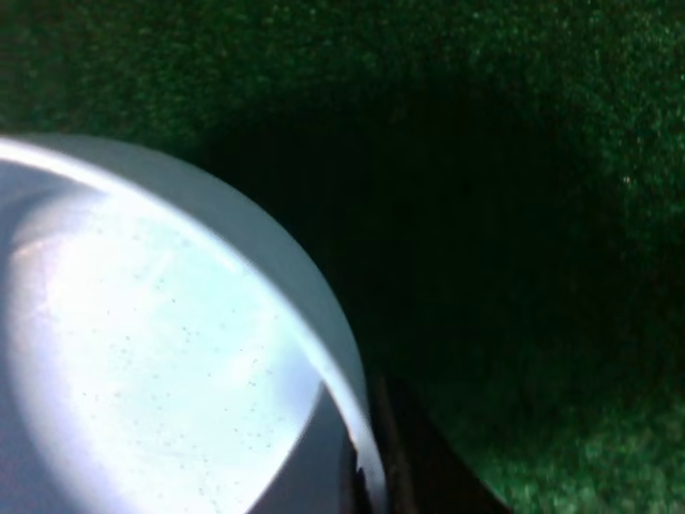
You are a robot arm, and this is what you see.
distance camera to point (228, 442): 148mm
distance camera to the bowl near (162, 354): 146mm
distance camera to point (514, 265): 179mm
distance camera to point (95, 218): 138mm
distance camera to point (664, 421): 189mm
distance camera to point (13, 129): 177mm
